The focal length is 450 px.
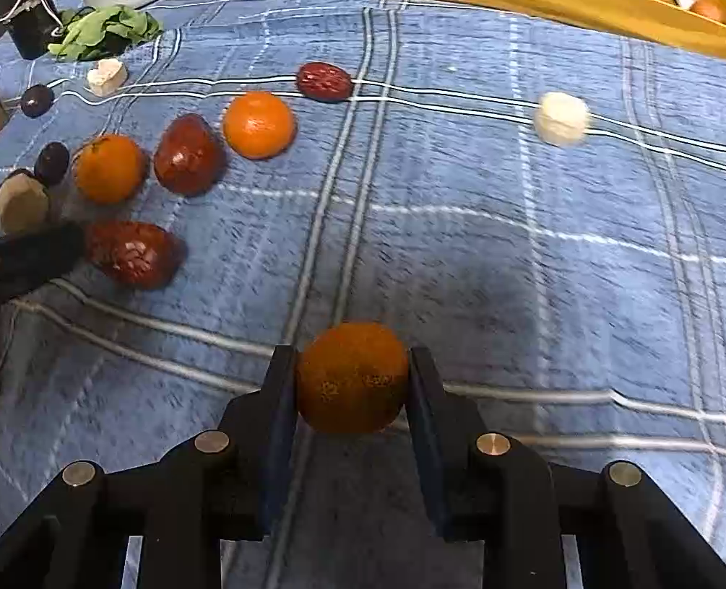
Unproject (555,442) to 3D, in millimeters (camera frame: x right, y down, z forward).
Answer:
(60, 47, 125)

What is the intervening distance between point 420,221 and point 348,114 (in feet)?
0.253

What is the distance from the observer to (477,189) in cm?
17.7

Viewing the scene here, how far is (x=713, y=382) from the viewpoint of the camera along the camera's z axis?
126 millimetres

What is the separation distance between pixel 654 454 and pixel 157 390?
0.553ft

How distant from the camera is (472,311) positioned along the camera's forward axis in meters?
0.151

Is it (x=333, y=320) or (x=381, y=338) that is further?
(x=333, y=320)

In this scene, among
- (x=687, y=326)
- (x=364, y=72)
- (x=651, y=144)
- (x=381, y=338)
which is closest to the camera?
(x=381, y=338)

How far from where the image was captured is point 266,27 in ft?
0.795

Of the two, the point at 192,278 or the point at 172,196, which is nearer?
the point at 192,278

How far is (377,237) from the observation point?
170 millimetres

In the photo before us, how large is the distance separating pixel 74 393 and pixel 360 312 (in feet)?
0.373

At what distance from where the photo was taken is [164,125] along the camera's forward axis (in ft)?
0.690

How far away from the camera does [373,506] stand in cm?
12.1

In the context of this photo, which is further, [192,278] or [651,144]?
[651,144]

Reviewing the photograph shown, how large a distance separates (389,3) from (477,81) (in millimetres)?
106

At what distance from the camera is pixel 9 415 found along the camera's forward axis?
13.5 centimetres

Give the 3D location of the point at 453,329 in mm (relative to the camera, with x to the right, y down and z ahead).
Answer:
(30, 12, 148)

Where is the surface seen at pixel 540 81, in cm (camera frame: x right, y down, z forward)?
(10.1, -11.6, 21.3)

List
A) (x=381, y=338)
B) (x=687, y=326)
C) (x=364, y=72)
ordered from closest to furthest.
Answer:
(x=381, y=338) < (x=687, y=326) < (x=364, y=72)

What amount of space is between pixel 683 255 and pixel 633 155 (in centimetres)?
6.0

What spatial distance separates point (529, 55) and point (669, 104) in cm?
8.9

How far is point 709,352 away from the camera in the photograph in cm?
13.2
